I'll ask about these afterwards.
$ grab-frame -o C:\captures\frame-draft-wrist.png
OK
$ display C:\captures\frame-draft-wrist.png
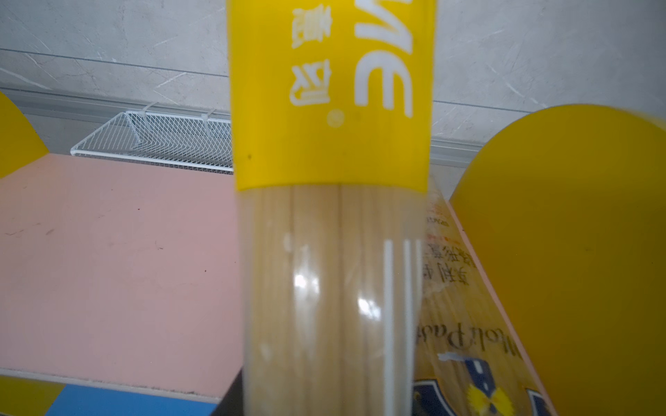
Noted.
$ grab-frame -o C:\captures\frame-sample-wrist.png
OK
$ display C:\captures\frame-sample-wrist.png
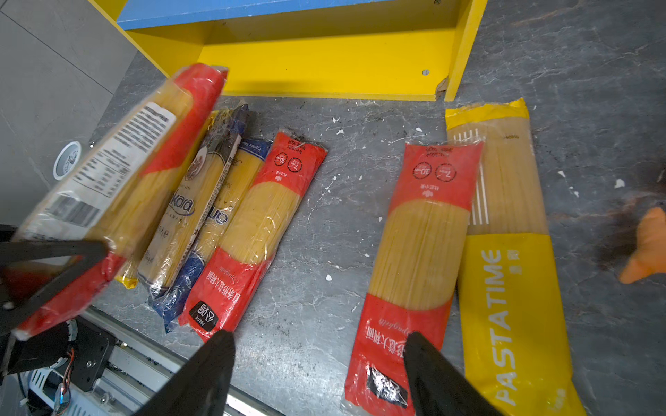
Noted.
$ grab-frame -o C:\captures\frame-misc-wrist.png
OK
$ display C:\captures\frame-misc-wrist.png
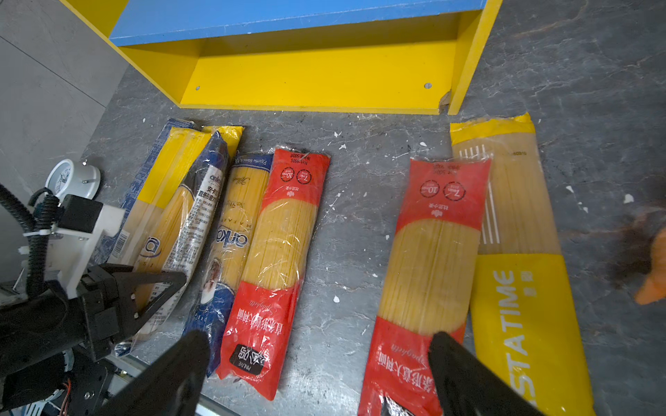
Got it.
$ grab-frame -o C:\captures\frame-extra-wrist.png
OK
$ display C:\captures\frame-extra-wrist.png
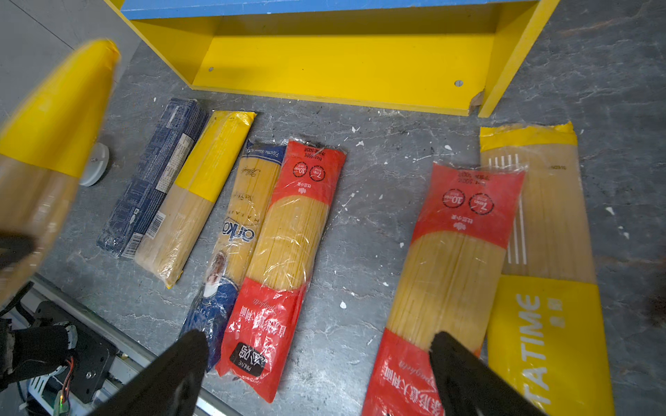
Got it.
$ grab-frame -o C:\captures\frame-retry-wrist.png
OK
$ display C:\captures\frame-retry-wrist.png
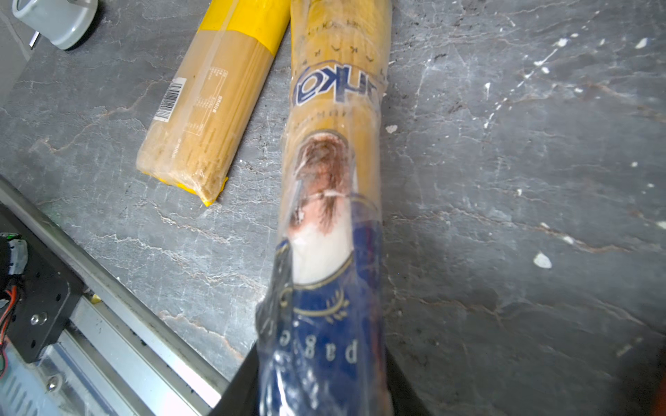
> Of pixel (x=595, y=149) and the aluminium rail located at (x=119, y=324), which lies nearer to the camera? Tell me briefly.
Pixel (x=595, y=149) is nearer.
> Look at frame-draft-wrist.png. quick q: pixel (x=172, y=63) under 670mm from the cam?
yes
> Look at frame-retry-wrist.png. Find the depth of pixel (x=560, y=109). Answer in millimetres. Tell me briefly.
The depth is 139mm.
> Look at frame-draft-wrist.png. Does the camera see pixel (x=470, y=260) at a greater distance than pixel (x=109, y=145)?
no
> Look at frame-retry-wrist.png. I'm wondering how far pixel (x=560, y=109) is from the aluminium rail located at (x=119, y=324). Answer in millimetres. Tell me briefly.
About 349mm.
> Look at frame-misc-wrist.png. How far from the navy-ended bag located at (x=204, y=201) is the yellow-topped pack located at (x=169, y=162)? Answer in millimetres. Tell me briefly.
approx 100mm
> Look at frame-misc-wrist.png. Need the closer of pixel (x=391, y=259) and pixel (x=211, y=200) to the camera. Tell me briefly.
I'd say pixel (x=391, y=259).
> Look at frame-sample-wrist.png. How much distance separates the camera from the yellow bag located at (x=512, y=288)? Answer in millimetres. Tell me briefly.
Looks like 217mm.
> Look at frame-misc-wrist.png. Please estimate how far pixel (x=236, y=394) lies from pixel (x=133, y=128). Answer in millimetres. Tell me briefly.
~530mm
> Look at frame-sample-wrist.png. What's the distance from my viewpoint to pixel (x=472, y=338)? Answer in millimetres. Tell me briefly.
225mm, roughly.
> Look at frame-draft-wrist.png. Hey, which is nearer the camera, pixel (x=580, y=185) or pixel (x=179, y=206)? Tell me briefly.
Going with pixel (x=580, y=185).
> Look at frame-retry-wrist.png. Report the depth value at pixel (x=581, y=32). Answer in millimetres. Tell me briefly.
I'd estimate 145mm.
